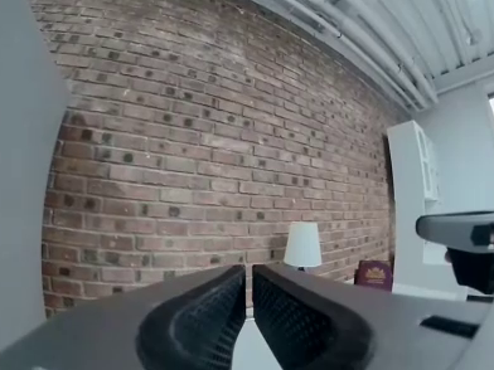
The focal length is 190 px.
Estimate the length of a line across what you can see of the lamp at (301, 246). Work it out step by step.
True span ≈ 12.8 cm
Opposite edges: (287, 246), (319, 246)
Span in the image = 319 − 287 = 32 px
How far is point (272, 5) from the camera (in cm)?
112.5
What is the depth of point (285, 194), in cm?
88.4
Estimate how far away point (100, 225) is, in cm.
52.4
